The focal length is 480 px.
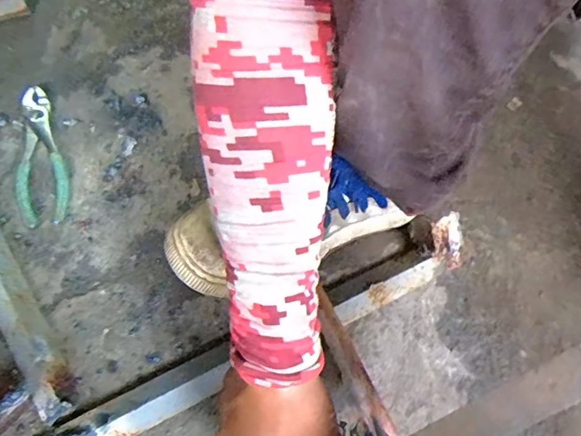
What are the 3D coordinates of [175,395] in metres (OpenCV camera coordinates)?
(-0.098, 0.150, 0.401)

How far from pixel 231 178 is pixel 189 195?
27.2cm

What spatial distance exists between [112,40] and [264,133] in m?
0.494

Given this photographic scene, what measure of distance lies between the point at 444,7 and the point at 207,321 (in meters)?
0.342

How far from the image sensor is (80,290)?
1.517ft

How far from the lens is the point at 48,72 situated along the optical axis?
61.1 centimetres

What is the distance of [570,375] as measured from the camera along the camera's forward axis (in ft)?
0.962

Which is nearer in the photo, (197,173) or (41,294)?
(41,294)

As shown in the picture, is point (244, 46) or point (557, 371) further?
point (557, 371)

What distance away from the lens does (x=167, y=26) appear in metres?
0.645

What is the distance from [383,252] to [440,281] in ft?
0.200

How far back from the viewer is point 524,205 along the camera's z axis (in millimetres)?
536

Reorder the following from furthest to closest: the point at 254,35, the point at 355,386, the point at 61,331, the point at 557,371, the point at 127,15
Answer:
the point at 127,15 → the point at 61,331 → the point at 355,386 → the point at 557,371 → the point at 254,35

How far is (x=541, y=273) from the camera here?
49.5 centimetres

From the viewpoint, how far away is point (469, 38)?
8.36 inches

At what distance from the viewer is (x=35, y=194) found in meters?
0.512

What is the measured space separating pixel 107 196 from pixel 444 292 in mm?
368

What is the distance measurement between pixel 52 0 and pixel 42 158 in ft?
0.951

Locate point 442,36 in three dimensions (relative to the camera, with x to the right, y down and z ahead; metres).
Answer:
(0.067, -0.080, 0.216)

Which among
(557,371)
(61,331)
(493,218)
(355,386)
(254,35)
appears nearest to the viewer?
(254,35)

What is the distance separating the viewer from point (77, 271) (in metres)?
0.474

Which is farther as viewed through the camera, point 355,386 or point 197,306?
point 197,306

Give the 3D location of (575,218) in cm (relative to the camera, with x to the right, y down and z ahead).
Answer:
(30.7, 0.1, 53.5)
